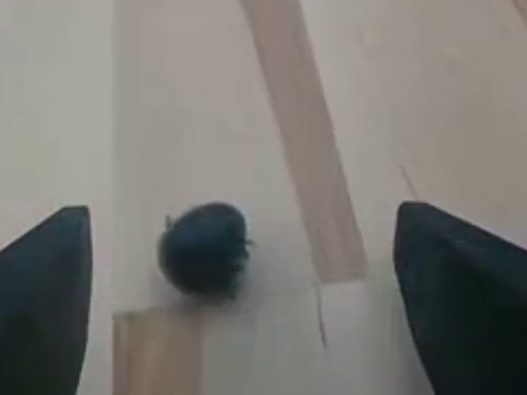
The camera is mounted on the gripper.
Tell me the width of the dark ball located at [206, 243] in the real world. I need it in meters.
Somewhere near 0.014 m.

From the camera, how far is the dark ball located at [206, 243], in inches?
Depth: 4.5 in.

